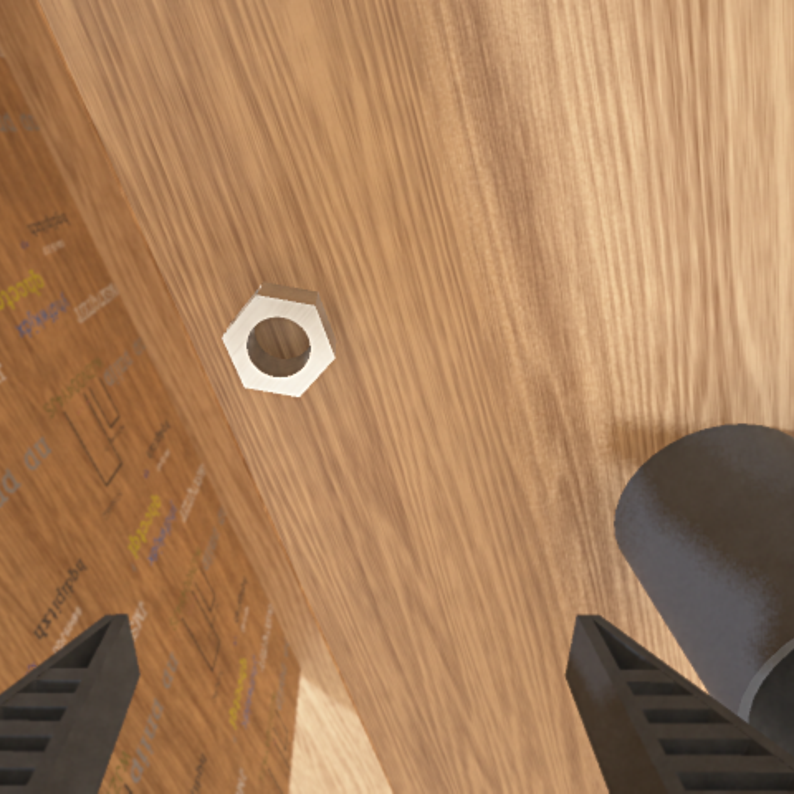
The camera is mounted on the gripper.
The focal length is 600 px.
Estimate how much forward motion is left before the fingertips come level with the mug. (in cm) Reply in plain English. About 5.4 centimeters along the axis.
Estimate how much forward motion is left before the fingertips come level with the nut. (in cm) Reply in plain English. About 11.3 centimeters along the axis.
Estimate how much forward motion is left before the fingertips come level with the point at <161, 222>. (in cm) Reply in plain English. About 12.2 centimeters along the axis.
Estimate how much forward motion is left before the fingertips come level with the point at <773, 722>. (in cm) Reply in plain English. About 5.8 centimeters along the axis.
